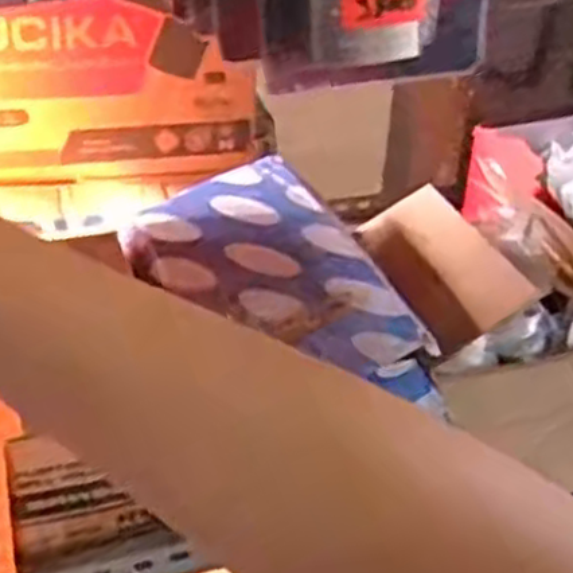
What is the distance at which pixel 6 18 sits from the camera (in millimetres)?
941

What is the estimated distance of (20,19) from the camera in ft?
3.104

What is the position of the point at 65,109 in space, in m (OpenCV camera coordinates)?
(-0.233, -0.189, 1.004)

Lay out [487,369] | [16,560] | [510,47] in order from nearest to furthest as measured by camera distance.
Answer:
[16,560] < [487,369] < [510,47]

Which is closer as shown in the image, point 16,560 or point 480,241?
point 16,560

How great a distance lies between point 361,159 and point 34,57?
488 mm

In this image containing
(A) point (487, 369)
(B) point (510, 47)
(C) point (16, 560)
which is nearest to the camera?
(C) point (16, 560)

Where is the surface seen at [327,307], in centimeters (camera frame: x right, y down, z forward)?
(3.0, 1.4, 68.3)

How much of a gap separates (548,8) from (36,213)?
1.957 feet

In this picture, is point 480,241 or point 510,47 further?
point 510,47

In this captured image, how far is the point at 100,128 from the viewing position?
3.365ft

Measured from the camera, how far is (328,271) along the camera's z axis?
715 millimetres

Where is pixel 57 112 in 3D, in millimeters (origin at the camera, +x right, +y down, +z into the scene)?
(-241, -186, 1002)

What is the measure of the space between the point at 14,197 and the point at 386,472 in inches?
32.83

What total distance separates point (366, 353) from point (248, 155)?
496mm

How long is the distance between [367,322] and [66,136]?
0.493 meters

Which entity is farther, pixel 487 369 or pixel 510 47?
pixel 510 47

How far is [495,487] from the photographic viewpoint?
0.262 m

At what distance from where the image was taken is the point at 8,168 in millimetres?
1017

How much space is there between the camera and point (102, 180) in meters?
1.037

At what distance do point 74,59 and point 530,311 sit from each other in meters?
0.534

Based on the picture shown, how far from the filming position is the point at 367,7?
1.027 feet

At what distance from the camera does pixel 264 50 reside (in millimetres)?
328
